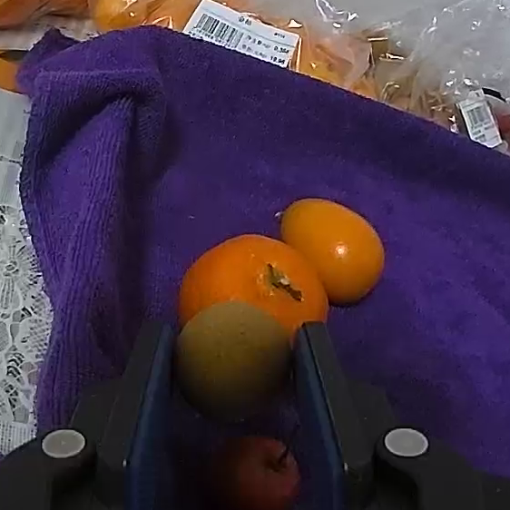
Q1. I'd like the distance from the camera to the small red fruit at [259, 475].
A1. 4.8 in

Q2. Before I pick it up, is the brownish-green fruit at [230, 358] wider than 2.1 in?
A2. no

